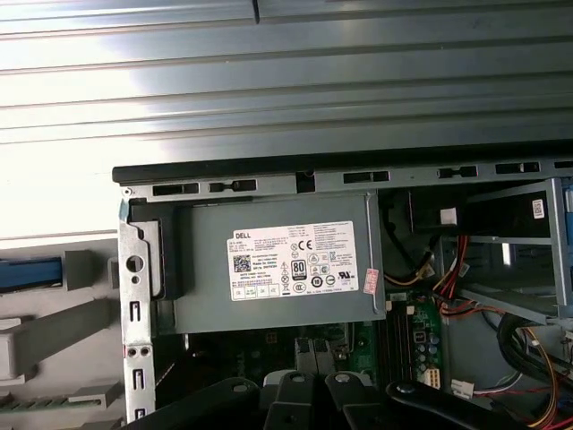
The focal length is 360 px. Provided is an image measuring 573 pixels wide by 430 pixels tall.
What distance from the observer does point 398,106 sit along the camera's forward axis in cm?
38.2

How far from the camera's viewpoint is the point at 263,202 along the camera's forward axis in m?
0.216

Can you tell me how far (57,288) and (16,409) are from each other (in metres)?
0.131

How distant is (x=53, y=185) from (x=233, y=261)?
10.90 inches

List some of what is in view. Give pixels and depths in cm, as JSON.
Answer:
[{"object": "blue plastic strip", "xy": [27, 274], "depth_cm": 28.8}, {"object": "power-supply box", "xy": [277, 259], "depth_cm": 21.5}]

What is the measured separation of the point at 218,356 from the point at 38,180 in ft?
0.874

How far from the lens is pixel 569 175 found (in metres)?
0.212

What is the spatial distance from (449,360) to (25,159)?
49.6 centimetres

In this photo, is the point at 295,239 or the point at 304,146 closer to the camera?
the point at 295,239

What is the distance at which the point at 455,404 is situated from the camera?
0.317ft

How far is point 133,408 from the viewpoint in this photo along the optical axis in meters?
0.196

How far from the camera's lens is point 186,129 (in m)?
0.379

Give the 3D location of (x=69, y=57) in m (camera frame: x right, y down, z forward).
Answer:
(-0.236, -0.176, 0.380)

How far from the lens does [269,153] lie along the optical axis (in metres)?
0.379

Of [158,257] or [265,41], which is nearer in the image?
[158,257]

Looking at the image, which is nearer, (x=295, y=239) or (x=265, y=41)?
(x=295, y=239)

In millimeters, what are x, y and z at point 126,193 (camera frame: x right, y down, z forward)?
(-93, -15, 206)

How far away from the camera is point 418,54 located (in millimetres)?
385
